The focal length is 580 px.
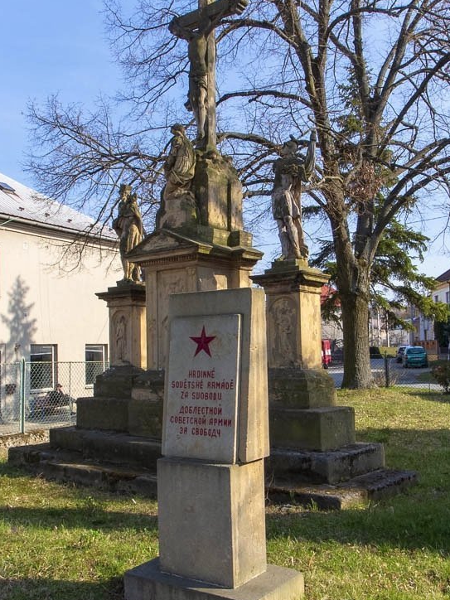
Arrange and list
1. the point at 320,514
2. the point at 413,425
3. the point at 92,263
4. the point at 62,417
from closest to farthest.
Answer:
the point at 320,514 < the point at 413,425 < the point at 62,417 < the point at 92,263

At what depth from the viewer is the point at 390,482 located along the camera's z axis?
622cm

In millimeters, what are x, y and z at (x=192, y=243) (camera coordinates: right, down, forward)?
(-388, -677, 6987)

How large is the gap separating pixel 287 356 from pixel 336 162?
7.91m

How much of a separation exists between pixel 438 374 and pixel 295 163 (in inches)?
457

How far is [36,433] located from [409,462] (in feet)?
22.8

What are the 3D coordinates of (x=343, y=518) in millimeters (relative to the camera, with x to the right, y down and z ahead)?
(1070, 1972, 5153)

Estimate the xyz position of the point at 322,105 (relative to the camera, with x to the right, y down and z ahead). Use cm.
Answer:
(248, -492, 1490)

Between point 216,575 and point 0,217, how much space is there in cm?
1622

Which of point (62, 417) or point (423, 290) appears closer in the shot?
point (62, 417)

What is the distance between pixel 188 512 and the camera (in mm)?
3528

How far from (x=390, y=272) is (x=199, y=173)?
1624cm

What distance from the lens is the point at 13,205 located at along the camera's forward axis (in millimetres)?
19230

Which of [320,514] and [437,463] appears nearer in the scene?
[320,514]

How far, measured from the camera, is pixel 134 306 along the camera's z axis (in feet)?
29.2

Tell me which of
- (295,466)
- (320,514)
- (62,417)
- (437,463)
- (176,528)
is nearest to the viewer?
(176,528)

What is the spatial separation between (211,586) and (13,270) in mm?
16652

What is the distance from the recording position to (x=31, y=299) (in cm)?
1893

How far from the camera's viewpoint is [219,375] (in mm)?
3584

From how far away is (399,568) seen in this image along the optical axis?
13.0ft

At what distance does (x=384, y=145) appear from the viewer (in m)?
16.1

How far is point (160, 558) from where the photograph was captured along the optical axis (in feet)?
12.0

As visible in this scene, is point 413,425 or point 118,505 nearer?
point 118,505
